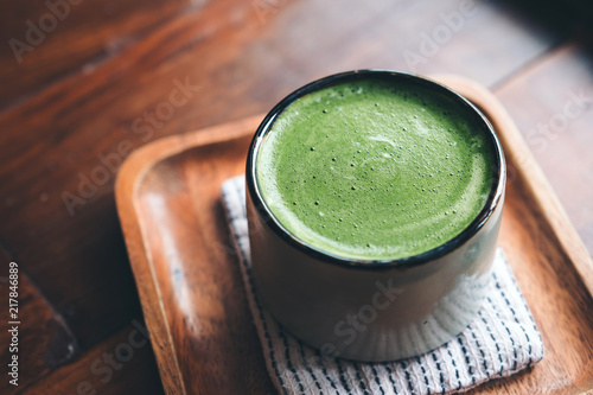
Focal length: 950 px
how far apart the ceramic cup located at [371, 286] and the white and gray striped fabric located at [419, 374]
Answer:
About 56 millimeters.
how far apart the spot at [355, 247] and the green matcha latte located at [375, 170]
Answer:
About 33 millimeters.
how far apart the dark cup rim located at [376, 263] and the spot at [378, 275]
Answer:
About 5 millimeters.
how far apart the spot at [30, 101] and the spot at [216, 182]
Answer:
About 115 millimeters.
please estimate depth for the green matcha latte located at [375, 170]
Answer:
About 349 millimeters.
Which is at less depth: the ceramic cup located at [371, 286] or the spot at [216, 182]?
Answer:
The ceramic cup located at [371, 286].
